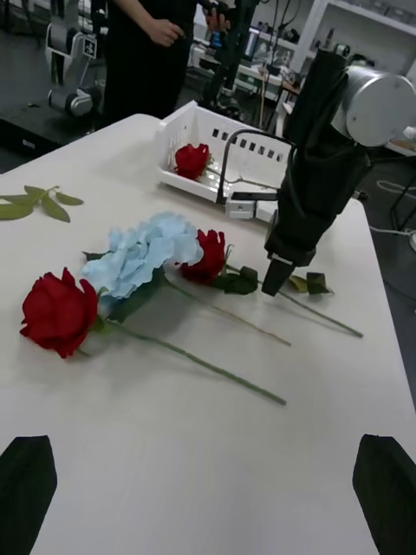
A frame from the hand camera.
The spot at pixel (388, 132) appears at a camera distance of 33.7 centimetres.
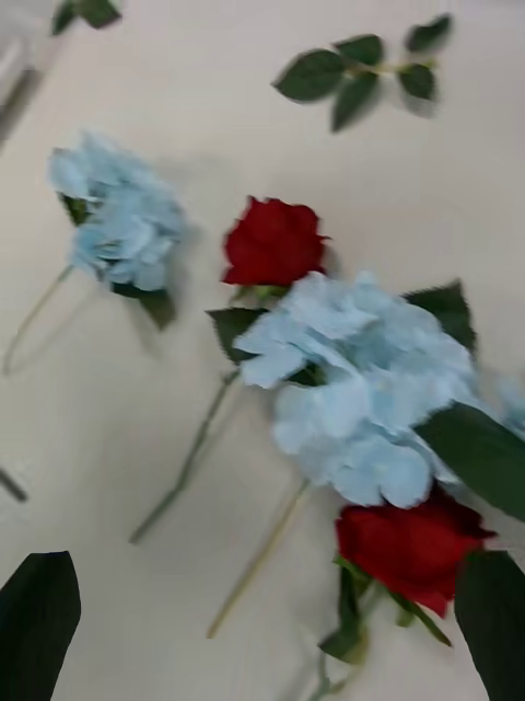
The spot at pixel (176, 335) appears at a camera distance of 40.0 centimetres.
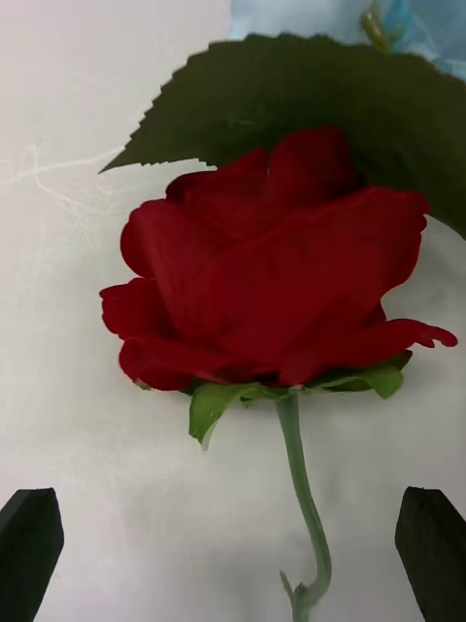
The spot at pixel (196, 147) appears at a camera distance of 11.8 centimetres.
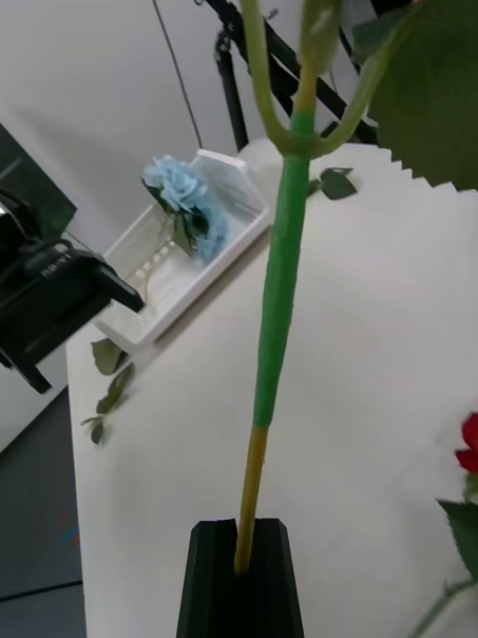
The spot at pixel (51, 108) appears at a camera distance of 193.6 centimetres.
